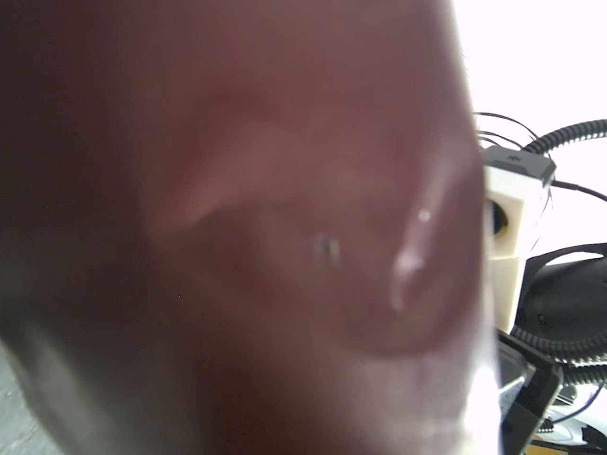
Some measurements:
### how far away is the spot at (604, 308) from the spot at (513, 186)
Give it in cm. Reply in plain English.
Close to 11.1 centimeters.

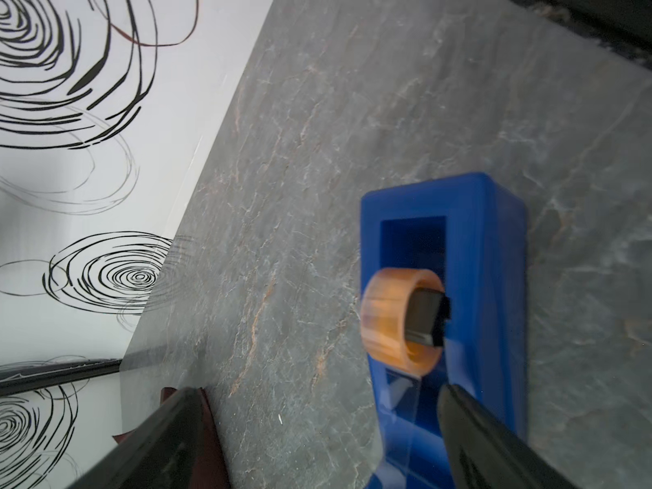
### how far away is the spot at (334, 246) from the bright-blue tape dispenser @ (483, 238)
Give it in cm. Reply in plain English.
Close to 15.1 centimeters.

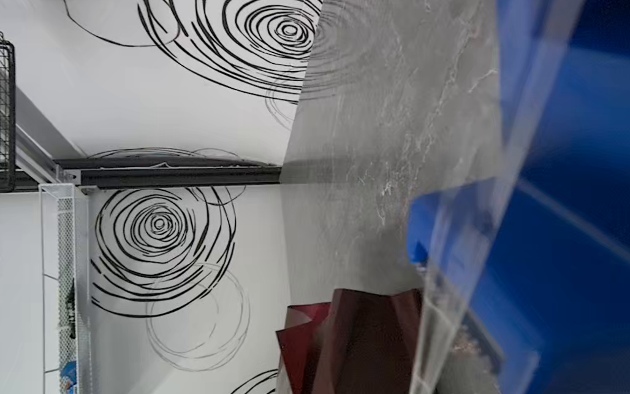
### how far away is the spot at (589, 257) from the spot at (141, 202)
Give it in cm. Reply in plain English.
Close to 96.5 centimeters.

